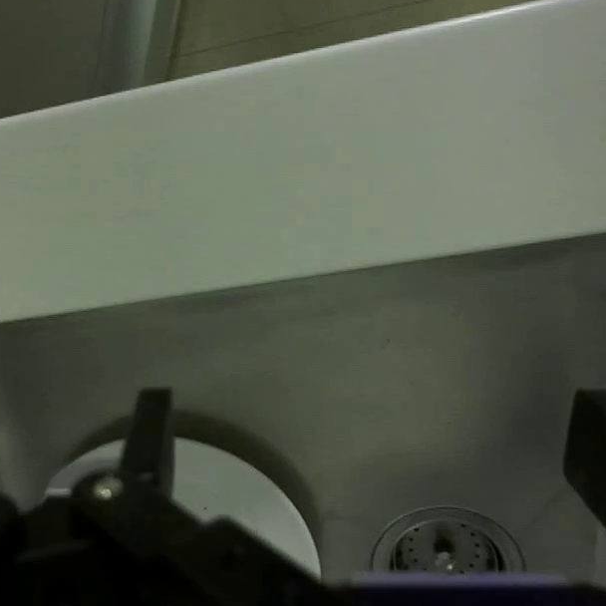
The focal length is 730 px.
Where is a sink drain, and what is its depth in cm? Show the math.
Position in the image: (448, 541)
Edges: (378, 541), (513, 541)
Apparent size = 513 - 378 = 135 px
True size: about 9.9 cm
Distance = focal length * true size / apparent size = 730 * 9.9 / 135 = 53.5 cm
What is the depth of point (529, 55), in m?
0.304
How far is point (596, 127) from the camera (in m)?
0.308
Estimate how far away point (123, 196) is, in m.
0.353
